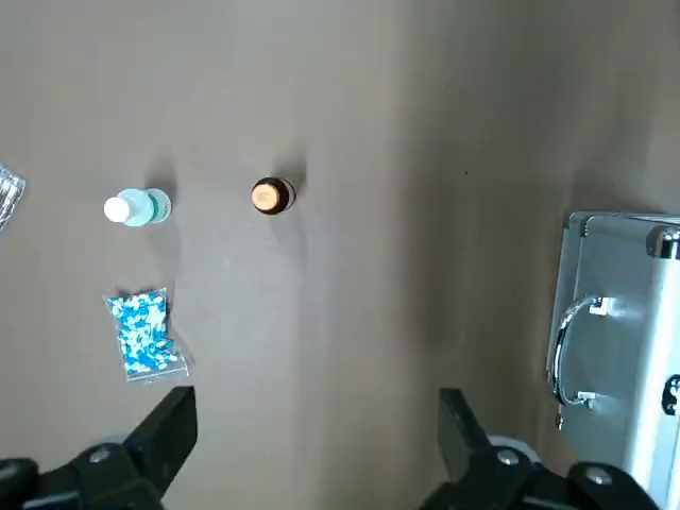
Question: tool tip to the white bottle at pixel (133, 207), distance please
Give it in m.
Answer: 0.411 m

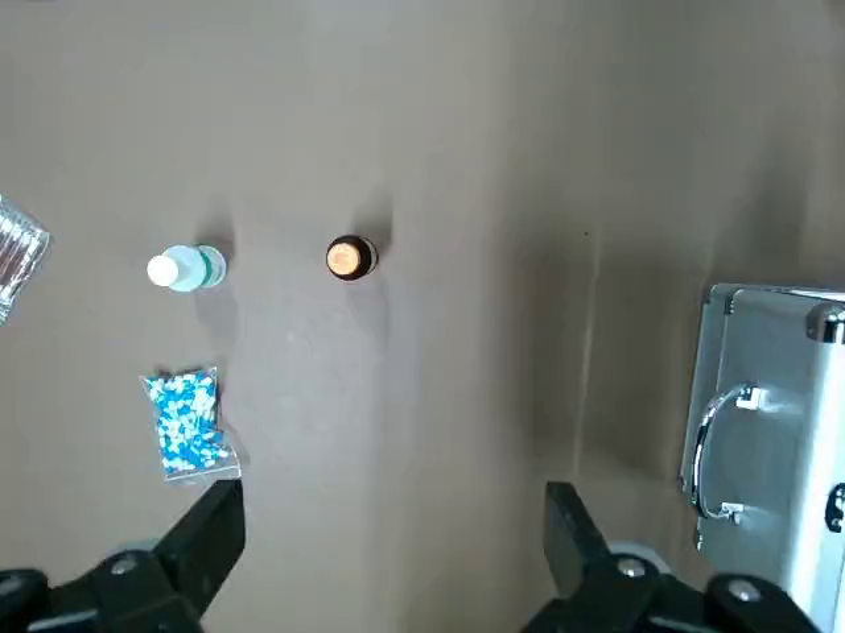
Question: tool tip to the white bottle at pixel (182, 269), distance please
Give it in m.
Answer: 0.413 m

